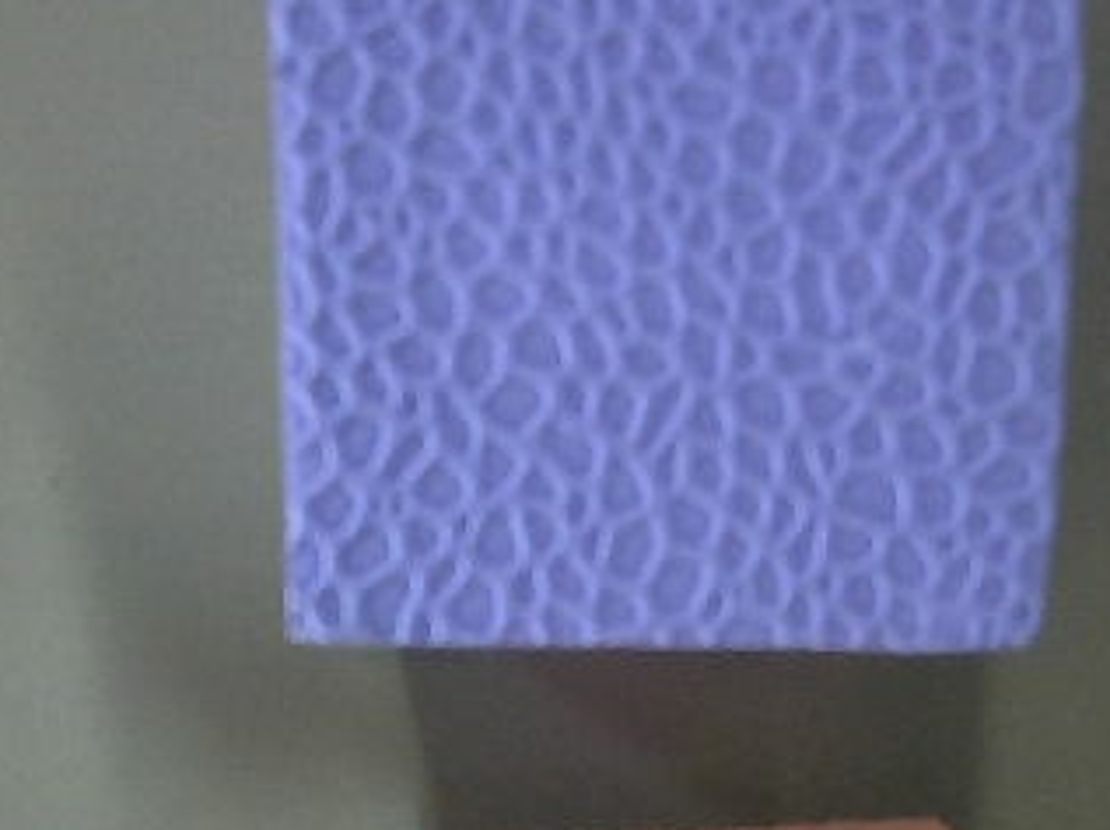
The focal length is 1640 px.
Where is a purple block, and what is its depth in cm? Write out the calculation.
Pixel: (681, 134)
Endpoints: (283, 234), (1067, 245)
Apparent span = sqrt((1067 - 283)^2 + (245 - 234)^2) = 784 px
Physical span ≈ 5.3 cm
Depth = focal length * physical span / apparent span = 1640 * 5.3 / 784 = 11.1 cm
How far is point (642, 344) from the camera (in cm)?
11.2
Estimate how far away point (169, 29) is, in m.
0.177
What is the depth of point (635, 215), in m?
0.110
